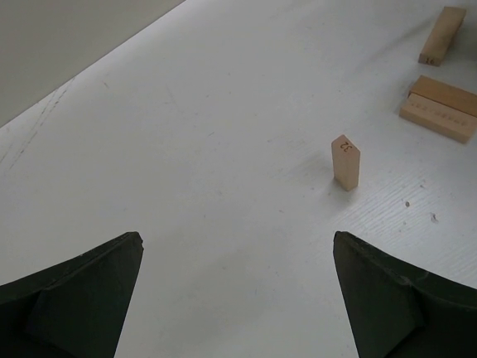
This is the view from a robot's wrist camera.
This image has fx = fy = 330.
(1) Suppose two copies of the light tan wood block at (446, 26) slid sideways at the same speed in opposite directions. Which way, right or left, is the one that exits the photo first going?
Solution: Right
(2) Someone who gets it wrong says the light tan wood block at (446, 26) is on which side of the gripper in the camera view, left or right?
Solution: Left
